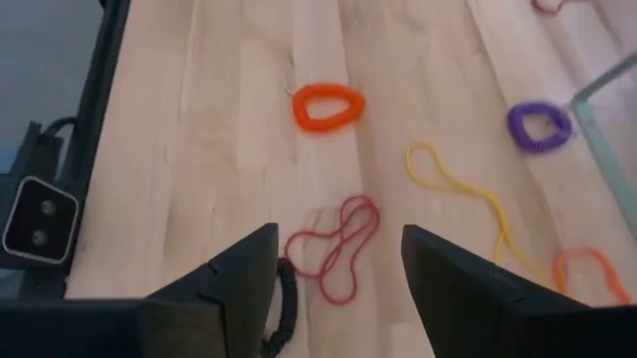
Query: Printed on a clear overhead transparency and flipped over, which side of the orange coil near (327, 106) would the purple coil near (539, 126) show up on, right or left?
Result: left
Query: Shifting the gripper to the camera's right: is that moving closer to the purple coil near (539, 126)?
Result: yes
